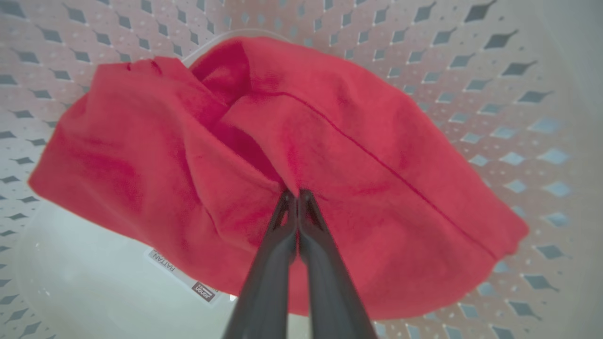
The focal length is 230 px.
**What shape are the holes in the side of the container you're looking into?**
Roughly diamond-shaped

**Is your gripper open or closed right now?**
It looks closed, with the tips of its dark fingers together.

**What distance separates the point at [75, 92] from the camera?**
About 13.2 cm

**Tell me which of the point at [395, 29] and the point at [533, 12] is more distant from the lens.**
The point at [395, 29]

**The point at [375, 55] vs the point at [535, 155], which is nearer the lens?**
The point at [535, 155]

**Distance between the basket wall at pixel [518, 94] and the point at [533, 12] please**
About 2.9 cm

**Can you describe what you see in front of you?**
I'm looking down into a pale container with perforated sides and a smooth bottom. A crumpled piece of red fabric lies inside, and a small label with dark markings shows on the bottom beside it. My dark gripper fingers reach in from the lower edge of the view, over the fabric.

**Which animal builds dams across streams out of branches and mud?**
The beaver

